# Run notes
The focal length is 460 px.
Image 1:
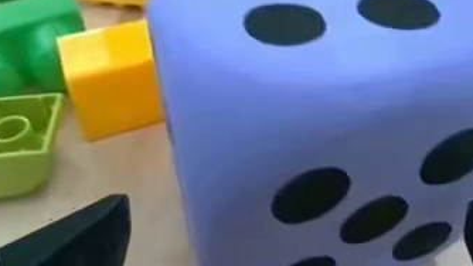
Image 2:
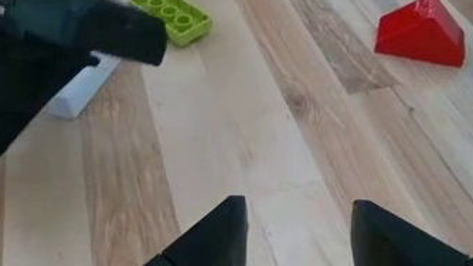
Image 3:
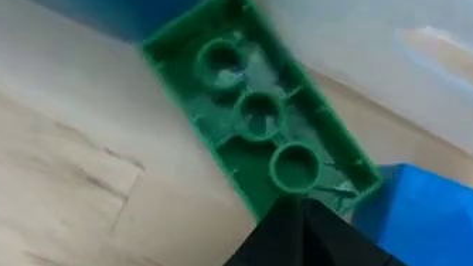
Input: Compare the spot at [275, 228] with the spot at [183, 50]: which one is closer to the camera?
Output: The spot at [275, 228].
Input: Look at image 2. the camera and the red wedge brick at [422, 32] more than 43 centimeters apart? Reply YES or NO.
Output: NO.
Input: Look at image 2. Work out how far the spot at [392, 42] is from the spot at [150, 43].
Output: Approx. 20.6 centimeters.
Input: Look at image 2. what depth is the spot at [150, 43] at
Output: Approx. 19.7 centimeters.
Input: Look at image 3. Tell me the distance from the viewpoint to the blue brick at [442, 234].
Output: Approx. 10.1 centimeters.
